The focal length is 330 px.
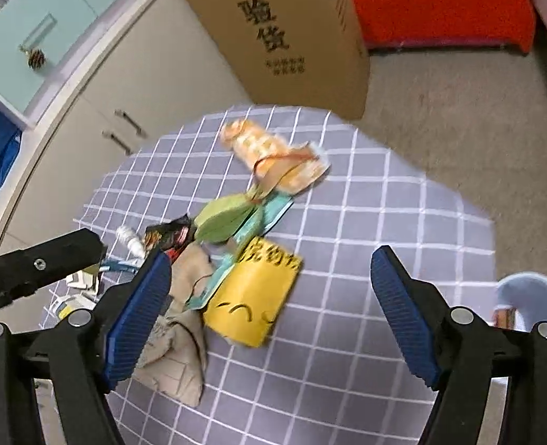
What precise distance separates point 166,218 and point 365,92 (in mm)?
1095

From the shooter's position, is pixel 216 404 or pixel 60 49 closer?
pixel 216 404

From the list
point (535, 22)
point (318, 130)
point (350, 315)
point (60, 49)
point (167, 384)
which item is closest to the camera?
point (350, 315)

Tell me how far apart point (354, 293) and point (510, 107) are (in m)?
1.175

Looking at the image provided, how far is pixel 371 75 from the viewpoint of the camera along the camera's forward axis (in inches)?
50.43

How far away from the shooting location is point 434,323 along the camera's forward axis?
0.253 ft

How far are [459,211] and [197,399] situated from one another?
0.305 meters

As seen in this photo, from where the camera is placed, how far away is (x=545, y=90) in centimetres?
88.9

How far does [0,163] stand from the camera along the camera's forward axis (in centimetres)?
61.5

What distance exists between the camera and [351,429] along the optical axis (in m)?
0.226

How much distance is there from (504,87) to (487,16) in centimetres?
29.8

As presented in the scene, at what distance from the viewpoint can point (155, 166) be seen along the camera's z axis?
0.461 metres

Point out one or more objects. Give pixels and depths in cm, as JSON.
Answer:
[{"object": "yellow packet", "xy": [251, 298], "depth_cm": 26.8}, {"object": "bin", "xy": [534, 306], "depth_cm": 60.8}]

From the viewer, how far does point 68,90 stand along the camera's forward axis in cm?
65.3

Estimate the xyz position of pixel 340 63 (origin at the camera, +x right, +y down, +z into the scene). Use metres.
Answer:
(0.229, -0.530, 0.994)

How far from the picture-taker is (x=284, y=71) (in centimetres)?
108.7

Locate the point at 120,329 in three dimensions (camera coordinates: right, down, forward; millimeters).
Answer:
(-38, 28, 72)

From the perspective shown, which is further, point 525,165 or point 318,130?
point 525,165
